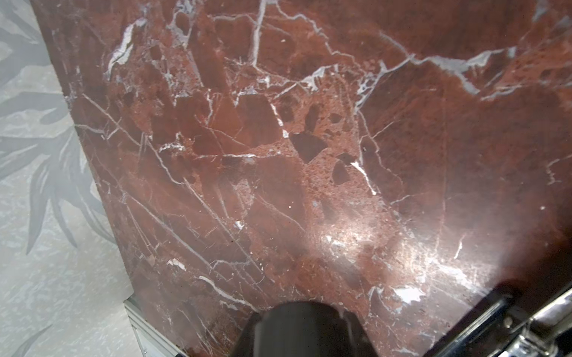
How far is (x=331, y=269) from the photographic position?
224mm

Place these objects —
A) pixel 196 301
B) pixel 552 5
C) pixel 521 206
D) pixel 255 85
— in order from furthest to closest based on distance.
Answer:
pixel 196 301 > pixel 255 85 > pixel 521 206 > pixel 552 5

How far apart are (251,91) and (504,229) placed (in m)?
0.20

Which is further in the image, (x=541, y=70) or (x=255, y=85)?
(x=255, y=85)

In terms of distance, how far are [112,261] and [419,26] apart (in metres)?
0.74

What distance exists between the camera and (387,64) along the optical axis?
0.15 m

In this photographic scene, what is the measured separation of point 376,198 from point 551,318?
0.10 metres

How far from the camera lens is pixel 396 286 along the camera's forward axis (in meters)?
0.19

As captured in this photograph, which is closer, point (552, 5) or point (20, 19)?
point (552, 5)

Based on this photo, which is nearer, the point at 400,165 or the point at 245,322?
the point at 400,165

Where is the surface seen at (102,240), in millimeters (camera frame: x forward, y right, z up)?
(603, -416, -133)

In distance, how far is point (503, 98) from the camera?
121mm

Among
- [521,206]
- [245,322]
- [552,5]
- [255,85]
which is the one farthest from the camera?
[245,322]

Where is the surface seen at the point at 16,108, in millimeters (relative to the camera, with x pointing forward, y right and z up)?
(460, -459, 112)

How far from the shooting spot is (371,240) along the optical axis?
7.53 inches

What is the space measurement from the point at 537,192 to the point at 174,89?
0.30 meters

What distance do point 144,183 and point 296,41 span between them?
0.31 meters

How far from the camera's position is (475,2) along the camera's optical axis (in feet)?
0.38

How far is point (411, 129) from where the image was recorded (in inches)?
5.90

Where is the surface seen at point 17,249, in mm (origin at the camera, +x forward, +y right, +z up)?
(492, -491, -122)

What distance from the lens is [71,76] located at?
15.60 inches

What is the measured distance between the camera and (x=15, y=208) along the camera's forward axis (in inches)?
18.97

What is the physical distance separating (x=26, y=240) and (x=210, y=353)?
0.40 metres
